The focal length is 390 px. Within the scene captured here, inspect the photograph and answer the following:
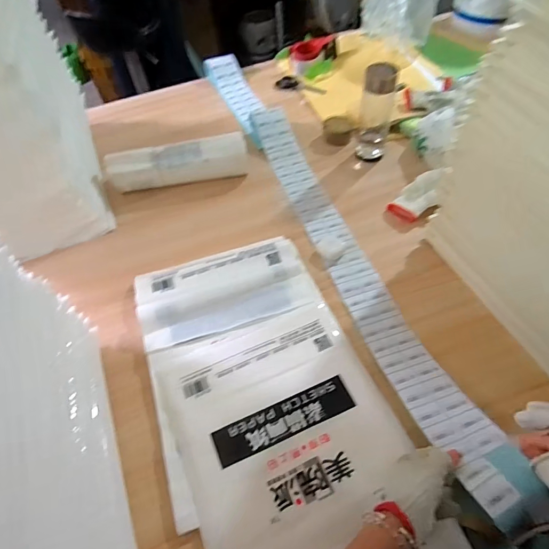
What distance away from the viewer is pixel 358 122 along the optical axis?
920 millimetres

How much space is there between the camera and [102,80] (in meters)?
2.292

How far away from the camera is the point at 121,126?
1.112m

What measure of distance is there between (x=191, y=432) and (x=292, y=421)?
14.2cm

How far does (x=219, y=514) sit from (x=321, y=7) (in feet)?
4.431

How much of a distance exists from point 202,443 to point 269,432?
0.306ft

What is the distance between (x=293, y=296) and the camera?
2.159 ft

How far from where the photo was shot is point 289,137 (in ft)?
3.119

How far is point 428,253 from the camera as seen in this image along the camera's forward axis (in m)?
0.718

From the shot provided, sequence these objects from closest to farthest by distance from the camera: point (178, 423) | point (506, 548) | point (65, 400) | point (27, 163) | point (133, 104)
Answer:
point (65, 400), point (178, 423), point (27, 163), point (506, 548), point (133, 104)

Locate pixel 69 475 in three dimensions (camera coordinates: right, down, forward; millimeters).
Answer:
(-214, 209, 385)

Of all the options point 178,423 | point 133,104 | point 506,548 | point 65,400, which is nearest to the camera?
point 65,400

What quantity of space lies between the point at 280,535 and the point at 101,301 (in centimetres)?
48.1

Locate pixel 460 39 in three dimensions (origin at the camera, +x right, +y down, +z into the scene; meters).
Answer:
(0.548, -0.690, 1.200)

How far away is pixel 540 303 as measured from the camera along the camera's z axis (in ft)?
1.787

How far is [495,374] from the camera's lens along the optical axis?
589 millimetres

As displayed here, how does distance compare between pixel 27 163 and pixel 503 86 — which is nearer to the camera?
pixel 503 86

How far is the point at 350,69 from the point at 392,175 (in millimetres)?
384

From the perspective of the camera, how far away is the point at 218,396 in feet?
1.833

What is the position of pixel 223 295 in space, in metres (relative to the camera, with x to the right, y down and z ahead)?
(-0.089, 0.038, 0.663)

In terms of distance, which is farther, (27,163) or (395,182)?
(395,182)

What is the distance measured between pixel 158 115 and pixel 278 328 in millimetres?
835
